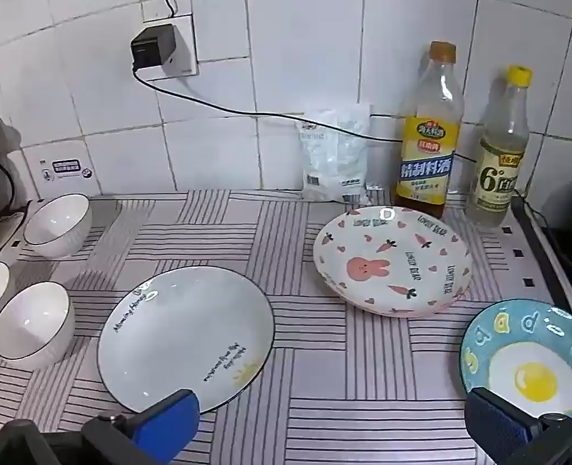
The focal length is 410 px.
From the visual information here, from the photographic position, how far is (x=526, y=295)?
47.3cm

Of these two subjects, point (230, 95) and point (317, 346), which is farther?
point (230, 95)

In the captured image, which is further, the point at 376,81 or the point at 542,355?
the point at 376,81

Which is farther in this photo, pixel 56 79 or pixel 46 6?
pixel 56 79

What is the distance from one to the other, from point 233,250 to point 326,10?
1.109 feet

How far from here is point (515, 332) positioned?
43.2 cm

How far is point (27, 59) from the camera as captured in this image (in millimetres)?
532

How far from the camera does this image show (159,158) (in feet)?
2.139

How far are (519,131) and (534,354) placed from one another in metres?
0.284

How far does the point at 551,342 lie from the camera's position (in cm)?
41.5

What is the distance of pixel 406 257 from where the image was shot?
533 millimetres

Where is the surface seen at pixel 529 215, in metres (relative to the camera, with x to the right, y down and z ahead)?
(0.383, -0.038, 0.595)

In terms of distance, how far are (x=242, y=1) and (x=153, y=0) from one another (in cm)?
12.0

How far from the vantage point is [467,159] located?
1.963 feet

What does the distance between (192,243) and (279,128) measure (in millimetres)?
205

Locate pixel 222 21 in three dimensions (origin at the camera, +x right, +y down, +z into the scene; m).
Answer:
(-0.087, -0.278, 0.502)

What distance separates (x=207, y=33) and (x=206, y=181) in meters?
0.246

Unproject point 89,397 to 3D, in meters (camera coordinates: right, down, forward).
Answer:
(-0.221, 0.172, 0.407)

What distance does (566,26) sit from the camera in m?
0.435

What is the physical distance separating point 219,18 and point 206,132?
17.9 centimetres

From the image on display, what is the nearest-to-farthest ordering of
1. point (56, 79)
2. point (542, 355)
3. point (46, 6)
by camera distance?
point (542, 355) → point (46, 6) → point (56, 79)

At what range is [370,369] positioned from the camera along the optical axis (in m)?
0.416

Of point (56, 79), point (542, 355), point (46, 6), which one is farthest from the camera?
point (56, 79)
